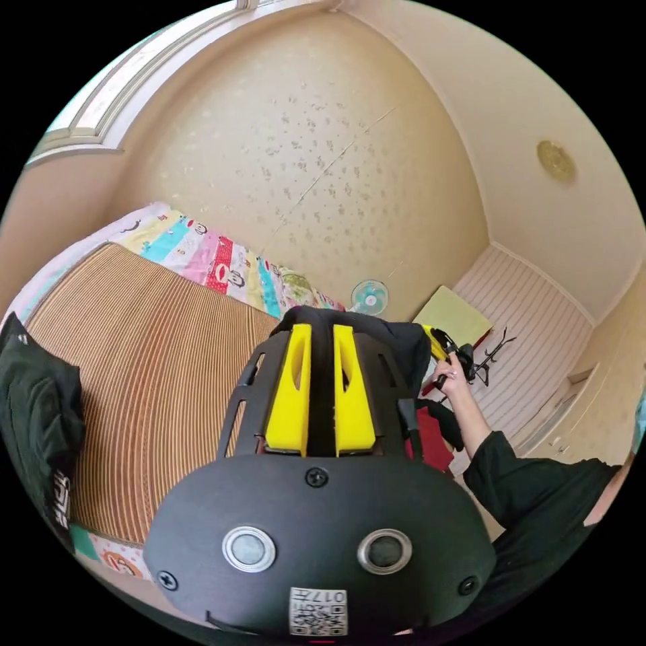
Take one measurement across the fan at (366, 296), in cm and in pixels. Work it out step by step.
Real size ≈ 32.8 cm
Edge pixels: (352, 294), (387, 300)
Size in pixels = √((387 - 352)² + (300 - 294)²) = 36 px
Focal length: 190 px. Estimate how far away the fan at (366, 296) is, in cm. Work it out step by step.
Depth = focal length × real size / size in pixels = 190 × 32.8 / 36 = 173.1 cm
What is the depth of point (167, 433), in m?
0.276
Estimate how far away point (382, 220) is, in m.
1.504
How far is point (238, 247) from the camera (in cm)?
119.4
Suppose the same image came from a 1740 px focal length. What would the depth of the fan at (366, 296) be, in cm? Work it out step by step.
Depth = focal length × real size / size in pixels = 1740 × 32.8 / 36 = 1585.3 cm
